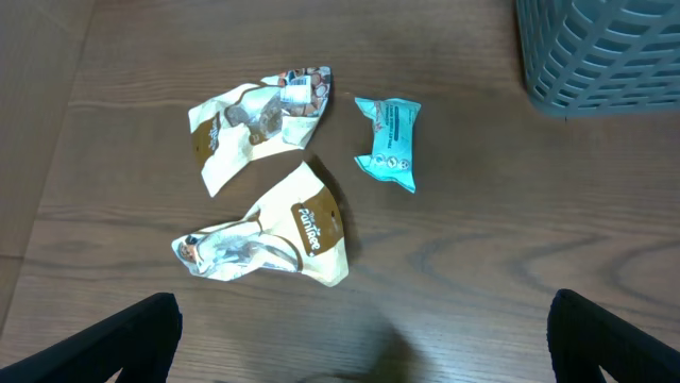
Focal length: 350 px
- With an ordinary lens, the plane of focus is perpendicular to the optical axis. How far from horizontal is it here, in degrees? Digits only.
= 18
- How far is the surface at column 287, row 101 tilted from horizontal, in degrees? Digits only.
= 28
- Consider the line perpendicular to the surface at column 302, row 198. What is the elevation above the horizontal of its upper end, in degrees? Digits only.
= 80
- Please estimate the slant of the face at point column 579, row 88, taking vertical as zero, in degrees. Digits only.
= 10
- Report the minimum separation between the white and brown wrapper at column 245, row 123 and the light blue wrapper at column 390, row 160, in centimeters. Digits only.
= 4.3
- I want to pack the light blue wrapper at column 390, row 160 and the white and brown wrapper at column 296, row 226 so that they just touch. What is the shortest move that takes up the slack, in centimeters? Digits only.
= 4.7
